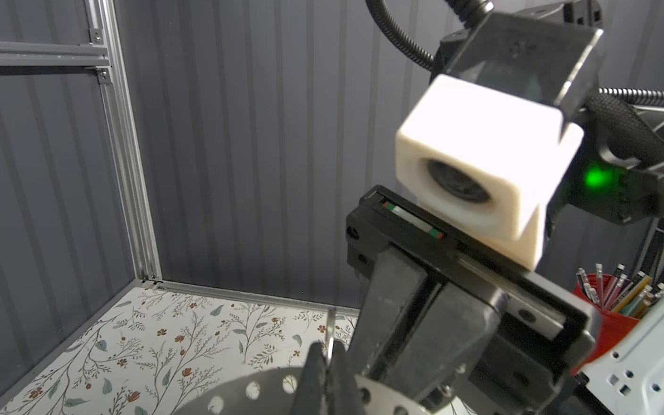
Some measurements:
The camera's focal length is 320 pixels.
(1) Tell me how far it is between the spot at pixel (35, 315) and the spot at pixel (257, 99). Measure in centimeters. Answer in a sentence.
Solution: Between the spot at pixel (35, 315) and the spot at pixel (257, 99), the distance is 50.6 centimetres.
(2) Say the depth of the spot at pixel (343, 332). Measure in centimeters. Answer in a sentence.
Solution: Relative to the camera, the spot at pixel (343, 332) sits at a depth of 60.9 centimetres.
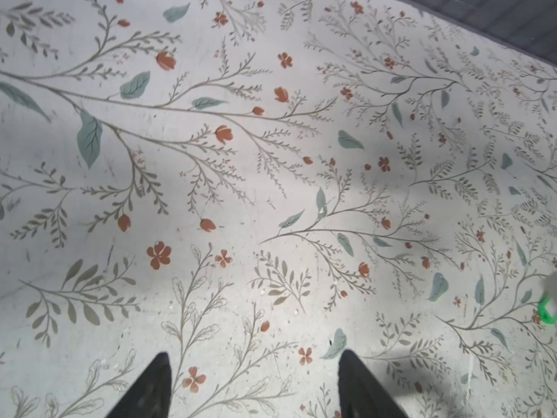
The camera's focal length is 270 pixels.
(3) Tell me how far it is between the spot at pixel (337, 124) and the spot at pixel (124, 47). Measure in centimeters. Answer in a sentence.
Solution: Between the spot at pixel (337, 124) and the spot at pixel (124, 47), the distance is 20.1 centimetres.
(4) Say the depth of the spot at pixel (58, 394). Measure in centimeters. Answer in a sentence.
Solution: Relative to the camera, the spot at pixel (58, 394) sits at a depth of 14.3 centimetres.
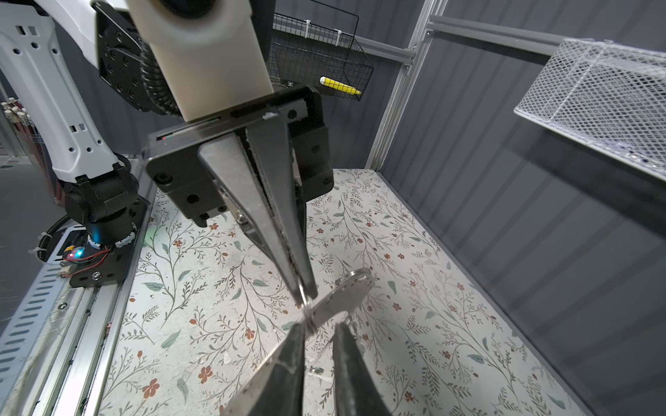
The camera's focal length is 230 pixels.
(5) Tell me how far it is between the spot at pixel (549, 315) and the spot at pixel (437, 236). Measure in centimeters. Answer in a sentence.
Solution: Between the spot at pixel (549, 315) and the spot at pixel (437, 236), the distance is 29.0 centimetres.
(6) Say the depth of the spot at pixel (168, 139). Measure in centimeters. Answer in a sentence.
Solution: Relative to the camera, the spot at pixel (168, 139) sits at a depth of 12.5 centimetres.
